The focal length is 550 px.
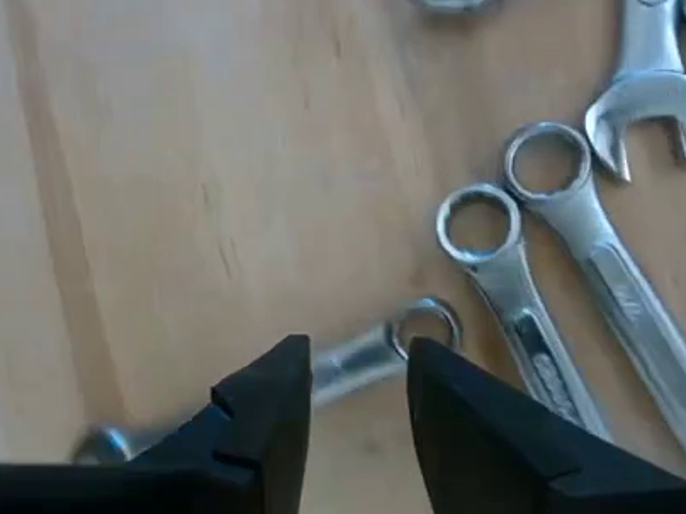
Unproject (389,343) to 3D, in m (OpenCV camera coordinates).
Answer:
(0.011, 0.020, 0.130)

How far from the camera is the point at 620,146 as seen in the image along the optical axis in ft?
0.39

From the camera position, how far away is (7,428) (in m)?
0.15

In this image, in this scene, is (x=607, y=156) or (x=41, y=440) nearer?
(x=607, y=156)

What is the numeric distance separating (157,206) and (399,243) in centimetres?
6.5

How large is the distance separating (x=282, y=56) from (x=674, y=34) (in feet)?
0.28

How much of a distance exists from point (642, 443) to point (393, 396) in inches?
2.07

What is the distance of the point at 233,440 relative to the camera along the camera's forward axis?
0.210 ft

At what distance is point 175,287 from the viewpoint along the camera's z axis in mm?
143

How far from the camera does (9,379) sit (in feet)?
0.51

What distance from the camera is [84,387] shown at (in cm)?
14.9

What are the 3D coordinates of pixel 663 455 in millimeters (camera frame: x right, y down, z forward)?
(66, 41, 119)

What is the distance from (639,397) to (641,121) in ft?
0.19

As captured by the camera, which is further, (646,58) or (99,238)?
(99,238)

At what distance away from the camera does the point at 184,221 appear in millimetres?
142

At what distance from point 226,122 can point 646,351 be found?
109mm

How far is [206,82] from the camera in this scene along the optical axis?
0.14 m

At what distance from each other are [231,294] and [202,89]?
0.177 feet

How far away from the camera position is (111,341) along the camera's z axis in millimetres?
147

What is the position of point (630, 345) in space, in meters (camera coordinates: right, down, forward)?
(0.059, 0.018, 0.119)

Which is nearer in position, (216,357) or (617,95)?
(617,95)
